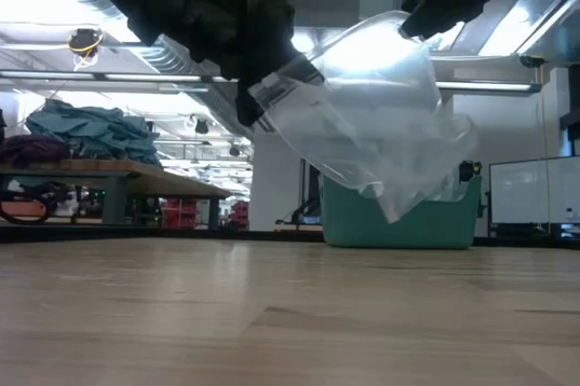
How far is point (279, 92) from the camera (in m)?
0.365
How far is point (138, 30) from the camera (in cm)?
37.4
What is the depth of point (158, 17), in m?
0.363
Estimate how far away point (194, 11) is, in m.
0.349
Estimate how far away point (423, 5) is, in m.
0.360
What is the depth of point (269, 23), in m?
0.331
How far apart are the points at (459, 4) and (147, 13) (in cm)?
32.4
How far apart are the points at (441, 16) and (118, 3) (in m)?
0.347
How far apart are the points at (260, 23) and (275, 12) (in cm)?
2.2
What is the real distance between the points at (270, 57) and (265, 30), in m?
0.027
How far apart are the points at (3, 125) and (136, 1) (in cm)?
21.0
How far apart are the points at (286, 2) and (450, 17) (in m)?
0.174
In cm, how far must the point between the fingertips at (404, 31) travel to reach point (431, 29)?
3.0
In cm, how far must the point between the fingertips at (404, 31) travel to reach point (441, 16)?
4.0
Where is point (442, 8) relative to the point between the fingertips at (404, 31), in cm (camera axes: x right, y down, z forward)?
3.8, -2.2, -0.5
